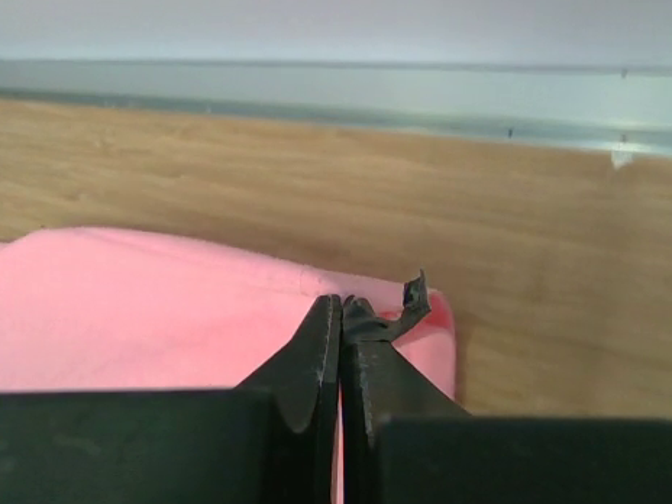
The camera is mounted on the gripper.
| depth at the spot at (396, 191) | 21.7 centimeters |
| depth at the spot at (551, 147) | 19.3 centimeters |
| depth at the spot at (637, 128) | 19.0 centimeters |
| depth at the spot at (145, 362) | 24.0 centimeters |
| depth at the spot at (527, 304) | 18.2 centimeters |
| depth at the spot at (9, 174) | 34.7 centimeters |
